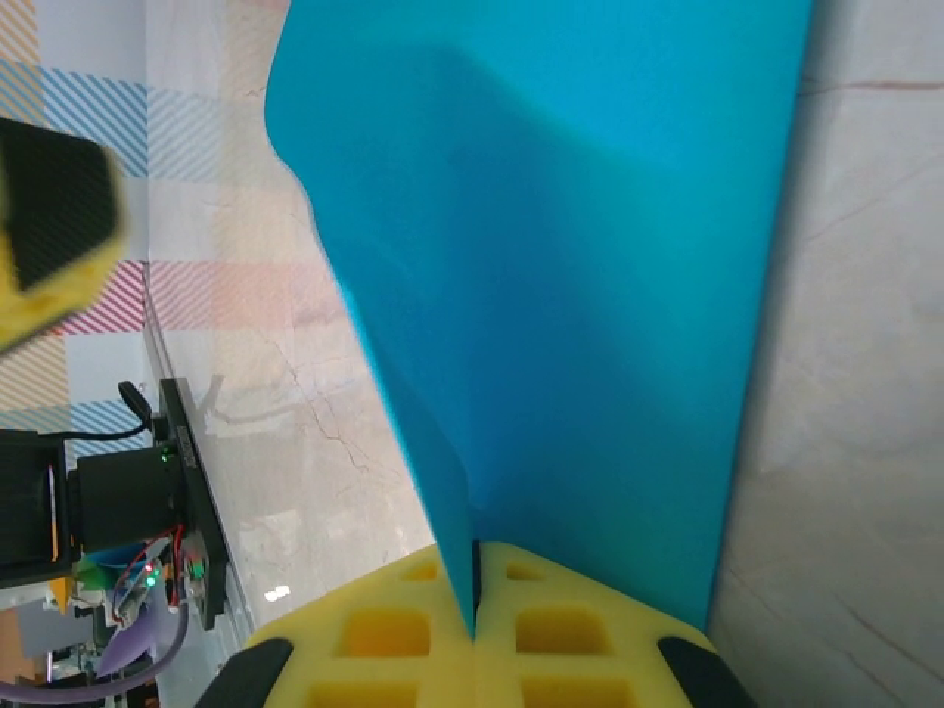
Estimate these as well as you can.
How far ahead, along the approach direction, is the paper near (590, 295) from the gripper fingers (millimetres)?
5 millimetres.
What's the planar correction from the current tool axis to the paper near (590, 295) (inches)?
Right by 0.6 inches; up by 1.8 inches.
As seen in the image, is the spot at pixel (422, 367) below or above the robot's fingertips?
Above.
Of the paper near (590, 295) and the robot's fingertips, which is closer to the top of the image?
The paper near (590, 295).
